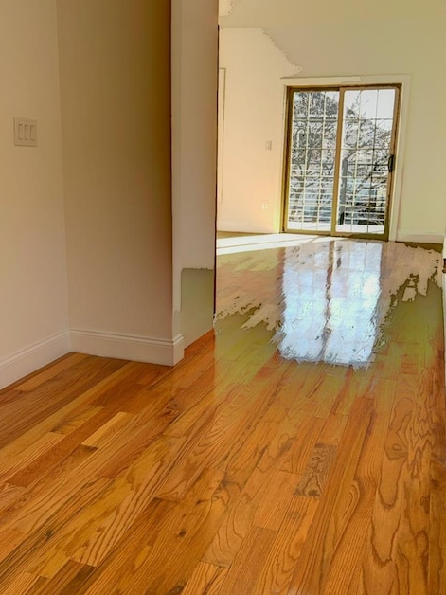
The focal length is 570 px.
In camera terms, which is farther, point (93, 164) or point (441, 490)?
point (93, 164)

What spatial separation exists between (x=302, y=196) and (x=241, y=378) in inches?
217

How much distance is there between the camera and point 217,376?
2599 millimetres

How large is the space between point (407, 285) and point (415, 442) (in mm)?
2724

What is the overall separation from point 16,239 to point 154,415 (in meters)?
0.97

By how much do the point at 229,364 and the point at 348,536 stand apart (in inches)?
52.1

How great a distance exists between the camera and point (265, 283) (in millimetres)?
4580

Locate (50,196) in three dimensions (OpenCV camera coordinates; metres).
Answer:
(-0.80, -0.47, 2.61)

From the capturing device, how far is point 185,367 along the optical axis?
2.70 metres

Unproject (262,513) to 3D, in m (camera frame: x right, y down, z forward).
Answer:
(0.11, 0.60, 1.60)

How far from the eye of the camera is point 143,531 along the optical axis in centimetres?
151

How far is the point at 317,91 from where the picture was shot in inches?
291

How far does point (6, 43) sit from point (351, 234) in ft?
19.3

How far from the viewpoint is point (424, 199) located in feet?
23.1

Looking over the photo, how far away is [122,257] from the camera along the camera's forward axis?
2.69 metres

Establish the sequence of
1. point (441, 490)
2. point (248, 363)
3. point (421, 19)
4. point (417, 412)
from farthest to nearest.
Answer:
1. point (421, 19)
2. point (248, 363)
3. point (417, 412)
4. point (441, 490)

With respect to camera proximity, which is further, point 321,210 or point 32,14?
point 321,210

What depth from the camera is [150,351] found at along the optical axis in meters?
2.74

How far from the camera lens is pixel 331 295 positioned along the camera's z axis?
422cm

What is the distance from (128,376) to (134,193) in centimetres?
84

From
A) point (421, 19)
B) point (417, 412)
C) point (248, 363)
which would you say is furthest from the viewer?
point (421, 19)

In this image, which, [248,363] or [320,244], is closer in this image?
[248,363]

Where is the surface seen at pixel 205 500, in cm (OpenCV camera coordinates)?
(-5, 59, 165)
